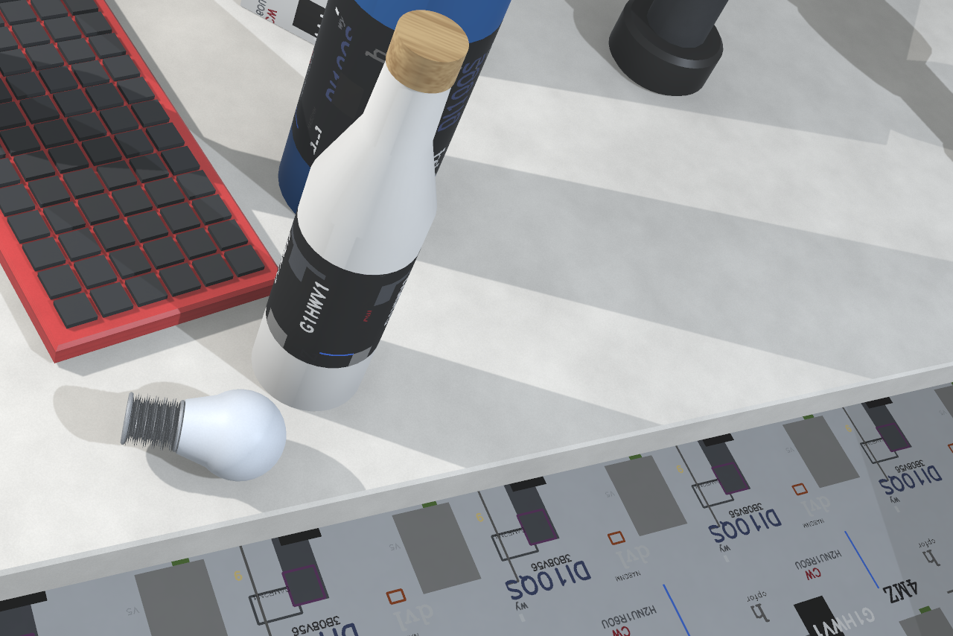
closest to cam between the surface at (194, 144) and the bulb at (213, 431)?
the bulb at (213, 431)
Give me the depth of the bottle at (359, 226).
55.3cm
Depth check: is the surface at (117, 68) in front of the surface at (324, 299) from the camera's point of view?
no
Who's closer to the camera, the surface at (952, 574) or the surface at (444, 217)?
the surface at (444, 217)
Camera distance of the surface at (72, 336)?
62.6cm
